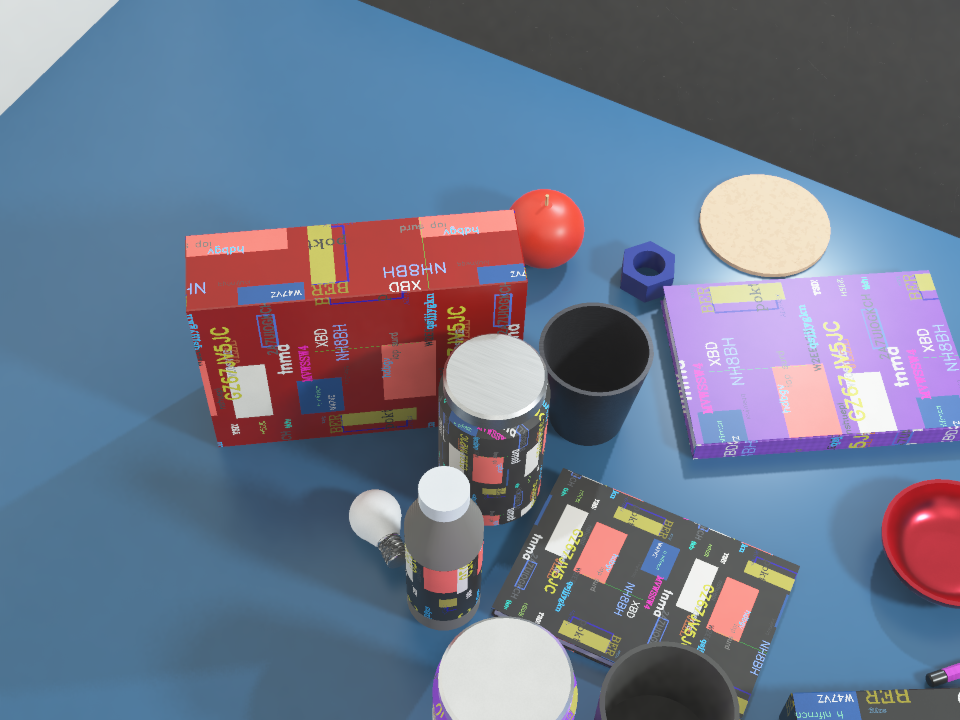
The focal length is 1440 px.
closest between the box @ 345,320 and the nut @ 651,260: the box
the coaster @ 764,225 camera distance: 113.3 cm
width (the coaster @ 764,225): 10.2 cm
the nut @ 651,260 grasp width: 3.8 cm
depth reading for the bulb @ 379,524: 94.5 cm
the box @ 345,320 width (real): 21.0 cm
